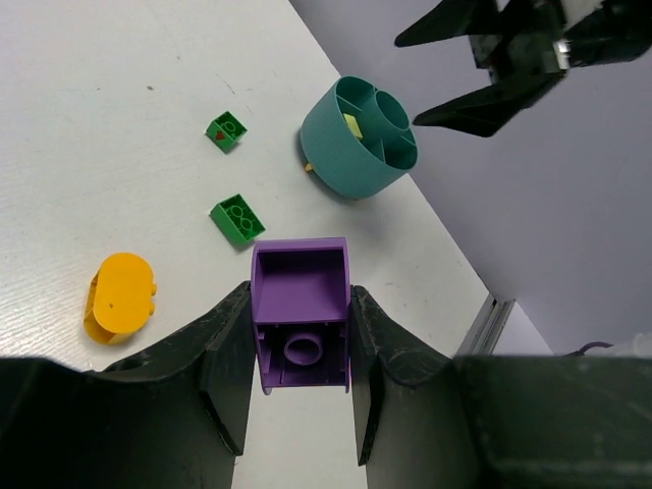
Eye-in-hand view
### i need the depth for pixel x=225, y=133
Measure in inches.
Close to 17.3 inches.

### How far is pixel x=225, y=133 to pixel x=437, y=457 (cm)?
Approximately 43.5 centimeters.

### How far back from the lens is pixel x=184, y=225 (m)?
0.384 meters from the camera.

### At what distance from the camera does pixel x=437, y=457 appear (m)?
The camera is 0.048 meters from pixel x=437, y=457.

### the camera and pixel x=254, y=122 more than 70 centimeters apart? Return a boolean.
false

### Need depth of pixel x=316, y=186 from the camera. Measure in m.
Estimated at 0.535 meters.

